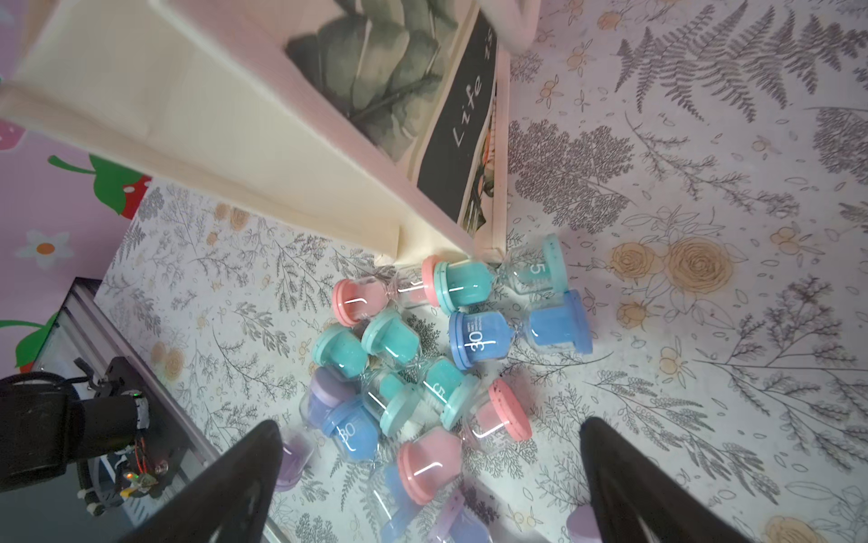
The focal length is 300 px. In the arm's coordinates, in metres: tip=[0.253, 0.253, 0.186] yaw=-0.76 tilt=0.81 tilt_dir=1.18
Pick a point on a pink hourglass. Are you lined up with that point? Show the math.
Pink hourglass: at (428, 464)
Spot straight below the gripper: (497, 395)
Gap right in the image ≈ -0.055 m
Gap up in the image ≈ -0.050 m
Image right, in the arm's axes = (cos(yaw), sin(yaw)) = (cos(-0.76), sin(-0.76)) = (0.725, -0.689)
Image up, in the arm's axes = (-sin(yaw), cos(yaw)) = (0.689, 0.725)
Move = gap right × image right + gap up × image up = -0.055 × (0.725, -0.689) + (-0.050) × (0.689, 0.725) = (-0.074, 0.002) m
Goal = tip + move = (0.253, 0.253) + (-0.074, 0.002) = (0.179, 0.255) m
Length of the move = √((-0.074)² + 0.002²) = 0.074 m
Lined up (within 0.02 m)? 0.074 ≥ 0.02, so no
